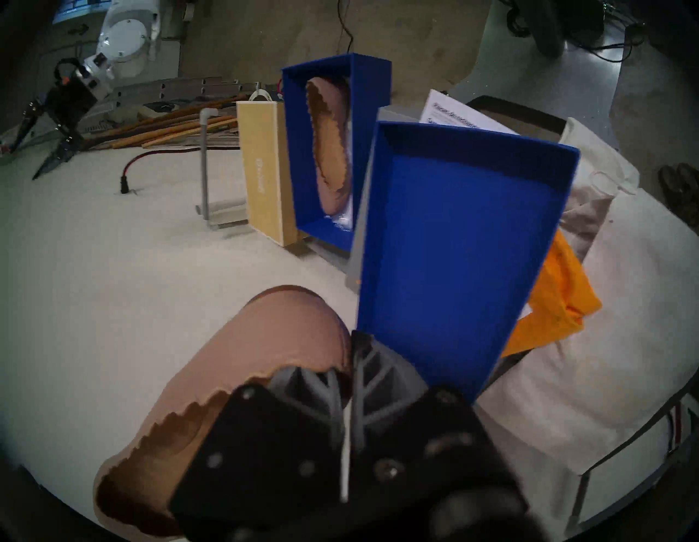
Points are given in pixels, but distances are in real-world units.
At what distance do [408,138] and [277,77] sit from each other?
6.987ft

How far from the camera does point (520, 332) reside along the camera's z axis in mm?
244

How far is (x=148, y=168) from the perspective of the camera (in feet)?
3.387

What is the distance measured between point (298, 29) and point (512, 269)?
2.153 m

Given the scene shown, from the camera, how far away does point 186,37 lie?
2.749m

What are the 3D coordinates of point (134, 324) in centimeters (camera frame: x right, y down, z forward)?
(-35.5, 9.2, 39.5)

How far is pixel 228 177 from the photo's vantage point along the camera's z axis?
1093 mm

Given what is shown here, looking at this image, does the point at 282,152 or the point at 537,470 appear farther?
the point at 282,152

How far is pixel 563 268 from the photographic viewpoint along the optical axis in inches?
8.03

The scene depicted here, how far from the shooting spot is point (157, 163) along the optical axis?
3.667 feet

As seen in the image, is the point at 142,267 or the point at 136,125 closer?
the point at 142,267

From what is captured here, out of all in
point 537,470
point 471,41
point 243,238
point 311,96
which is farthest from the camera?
point 471,41

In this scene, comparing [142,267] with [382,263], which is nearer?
[382,263]

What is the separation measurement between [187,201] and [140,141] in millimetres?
970

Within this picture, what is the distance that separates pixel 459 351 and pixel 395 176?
203 millimetres

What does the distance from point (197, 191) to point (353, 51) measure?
3.887 feet

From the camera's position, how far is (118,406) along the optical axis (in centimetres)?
28.2

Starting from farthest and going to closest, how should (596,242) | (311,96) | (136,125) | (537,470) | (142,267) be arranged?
(136,125) > (142,267) > (311,96) > (537,470) > (596,242)

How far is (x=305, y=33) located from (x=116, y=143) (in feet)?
4.461

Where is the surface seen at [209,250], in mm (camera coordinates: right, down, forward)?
(-332, -44, 614)

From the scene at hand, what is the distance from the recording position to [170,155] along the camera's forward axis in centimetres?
124.9

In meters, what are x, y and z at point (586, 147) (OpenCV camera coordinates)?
(0.245, -0.125, 0.225)

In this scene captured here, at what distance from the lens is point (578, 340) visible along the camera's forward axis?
0.213 metres
